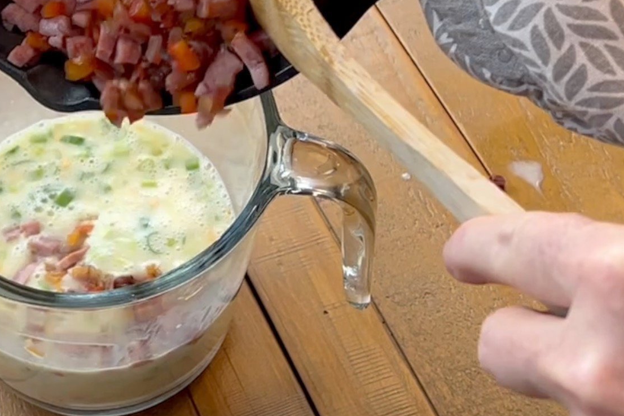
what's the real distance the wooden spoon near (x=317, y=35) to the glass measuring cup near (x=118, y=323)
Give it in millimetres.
140 mm
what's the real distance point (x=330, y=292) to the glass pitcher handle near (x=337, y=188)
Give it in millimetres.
111 mm
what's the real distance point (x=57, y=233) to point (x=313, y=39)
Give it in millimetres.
183 mm
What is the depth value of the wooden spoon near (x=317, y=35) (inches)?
19.0 in
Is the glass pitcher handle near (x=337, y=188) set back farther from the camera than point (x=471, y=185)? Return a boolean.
True
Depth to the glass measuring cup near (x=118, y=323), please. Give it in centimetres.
54.9 cm
